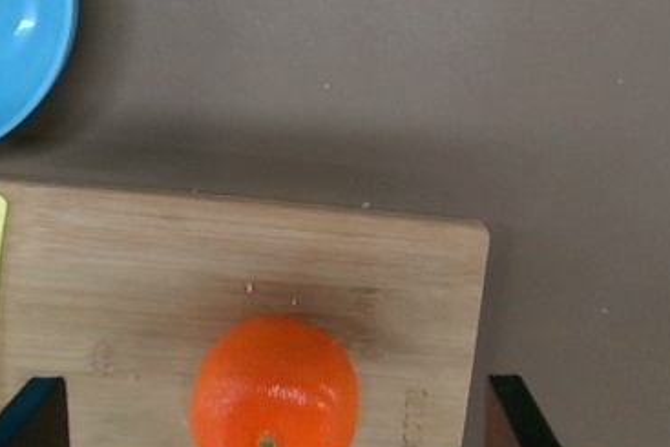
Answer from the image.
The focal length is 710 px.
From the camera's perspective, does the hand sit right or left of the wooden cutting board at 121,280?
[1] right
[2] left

[1] right

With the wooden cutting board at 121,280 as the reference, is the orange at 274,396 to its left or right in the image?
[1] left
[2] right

[2] right

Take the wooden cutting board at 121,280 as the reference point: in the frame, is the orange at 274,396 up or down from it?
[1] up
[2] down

[2] down

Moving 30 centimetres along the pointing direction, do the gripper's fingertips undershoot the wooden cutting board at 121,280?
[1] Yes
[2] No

[2] No

